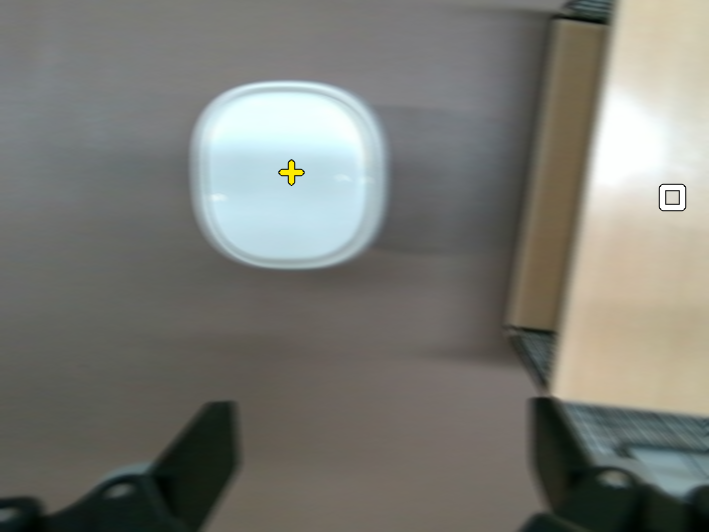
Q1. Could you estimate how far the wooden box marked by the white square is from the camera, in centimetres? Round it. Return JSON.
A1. {"value_cm": 32}

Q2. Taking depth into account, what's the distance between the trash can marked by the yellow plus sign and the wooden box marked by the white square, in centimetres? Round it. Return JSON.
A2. {"value_cm": 25}

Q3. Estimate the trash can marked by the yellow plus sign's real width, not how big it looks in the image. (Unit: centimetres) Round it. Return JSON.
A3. {"value_cm": 13}

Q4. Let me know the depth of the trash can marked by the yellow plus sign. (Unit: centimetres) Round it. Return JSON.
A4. {"value_cm": 34}

